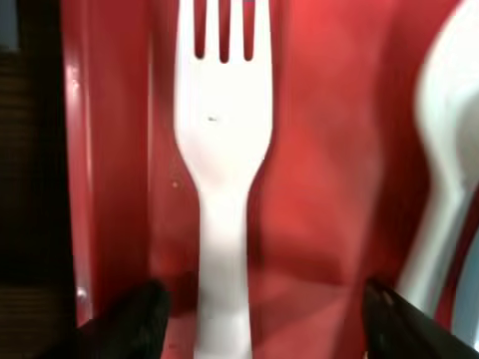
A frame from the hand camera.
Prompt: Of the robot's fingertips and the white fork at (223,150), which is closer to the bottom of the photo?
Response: The robot's fingertips are closer to the bottom edge than the white fork at (223,150).

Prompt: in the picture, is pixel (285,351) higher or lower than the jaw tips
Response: Pixel (285,351) is lower in the picture.

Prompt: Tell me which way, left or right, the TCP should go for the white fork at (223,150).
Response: Confirmed: left.

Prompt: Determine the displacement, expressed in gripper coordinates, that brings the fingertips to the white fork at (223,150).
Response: Move 10 mm left, 42 mm up and 9 mm forward.

